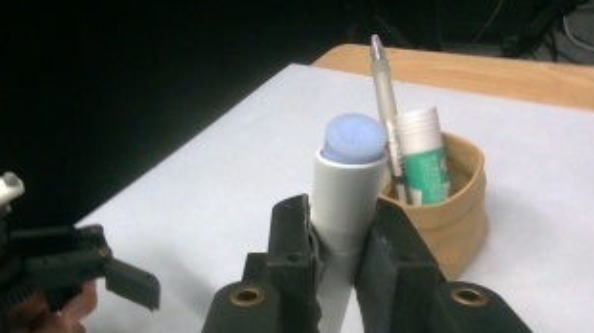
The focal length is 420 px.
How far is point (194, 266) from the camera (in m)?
0.371
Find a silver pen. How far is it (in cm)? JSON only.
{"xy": [388, 110], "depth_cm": 26.7}
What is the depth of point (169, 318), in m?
0.339
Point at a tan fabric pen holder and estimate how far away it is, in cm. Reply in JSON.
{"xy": [449, 222], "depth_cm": 23.7}
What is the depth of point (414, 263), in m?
0.074
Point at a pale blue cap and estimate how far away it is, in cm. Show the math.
Position in the image: (357, 136)
Endpoints: (326, 138), (384, 138)
Apparent span = 384 - 326 = 58 px
True span ~ 1.1 cm
Distance = focal length * true span / apparent span = 420 * 1.1 / 58 = 8.0 cm
